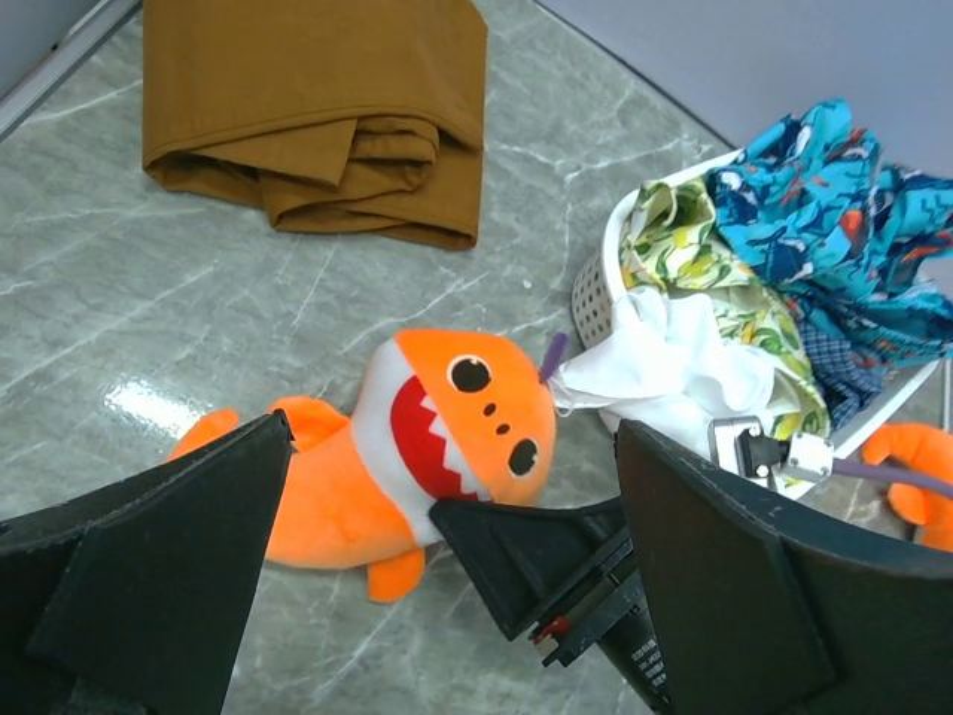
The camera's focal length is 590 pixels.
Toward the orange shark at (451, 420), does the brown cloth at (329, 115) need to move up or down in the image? Down
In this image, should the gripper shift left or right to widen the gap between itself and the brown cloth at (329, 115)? Right
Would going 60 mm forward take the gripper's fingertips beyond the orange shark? No
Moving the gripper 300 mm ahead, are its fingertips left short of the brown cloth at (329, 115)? No
